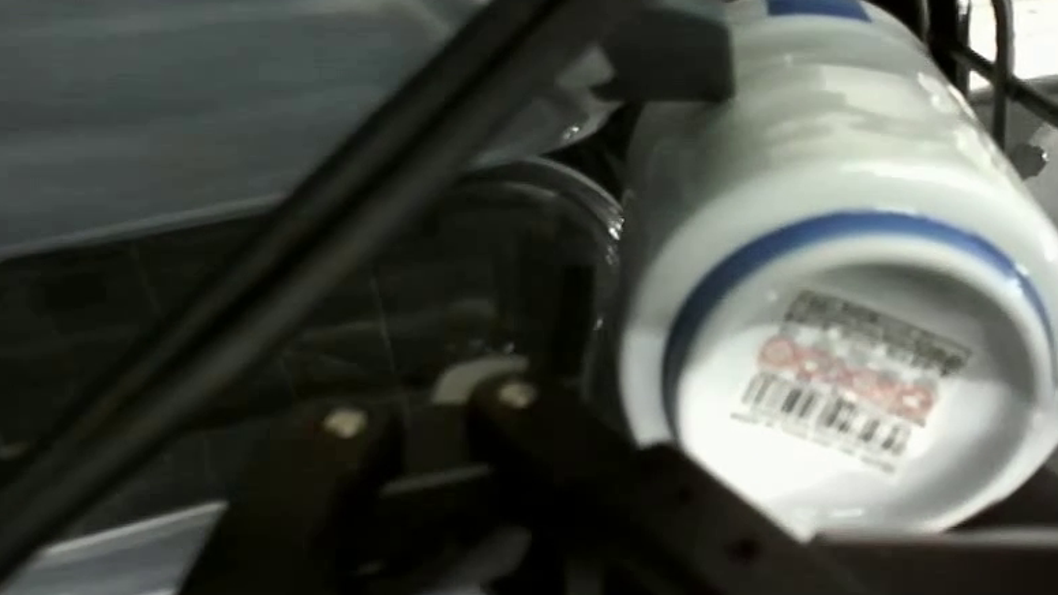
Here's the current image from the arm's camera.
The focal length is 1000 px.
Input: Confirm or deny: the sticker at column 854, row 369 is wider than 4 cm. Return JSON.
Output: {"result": false}
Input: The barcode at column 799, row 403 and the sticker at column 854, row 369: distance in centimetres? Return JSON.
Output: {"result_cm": 0.9}
